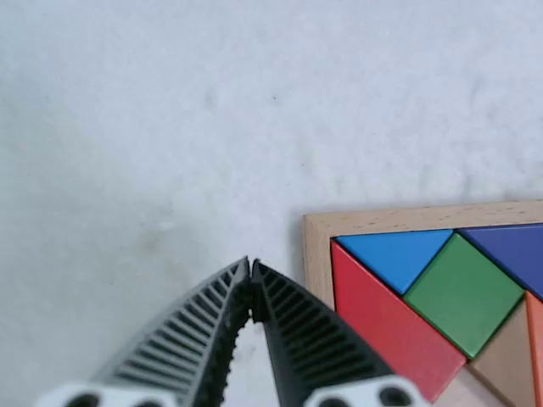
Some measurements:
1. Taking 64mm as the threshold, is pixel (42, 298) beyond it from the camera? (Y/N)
Y
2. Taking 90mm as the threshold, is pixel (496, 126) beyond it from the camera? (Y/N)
Y
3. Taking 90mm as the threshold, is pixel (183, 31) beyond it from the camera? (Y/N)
Y
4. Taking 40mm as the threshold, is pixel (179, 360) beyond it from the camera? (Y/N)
Y
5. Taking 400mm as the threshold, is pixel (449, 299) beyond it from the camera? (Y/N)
N
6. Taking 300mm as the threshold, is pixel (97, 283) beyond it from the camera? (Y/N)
N
